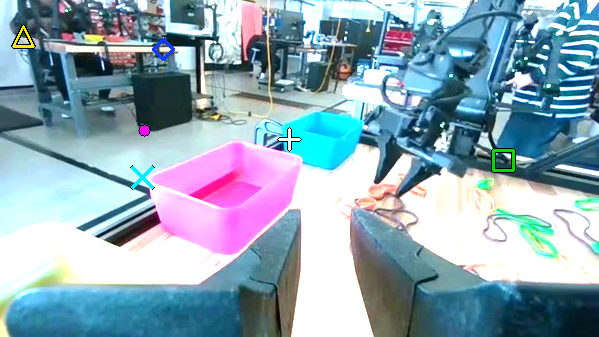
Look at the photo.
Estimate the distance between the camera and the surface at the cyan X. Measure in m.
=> 2.30m.
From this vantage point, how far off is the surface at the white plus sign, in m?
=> 0.60m.
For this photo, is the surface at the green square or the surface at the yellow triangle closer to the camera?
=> The surface at the green square.
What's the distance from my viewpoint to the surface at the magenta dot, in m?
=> 3.26m.
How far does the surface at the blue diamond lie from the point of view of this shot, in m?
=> 3.41m.
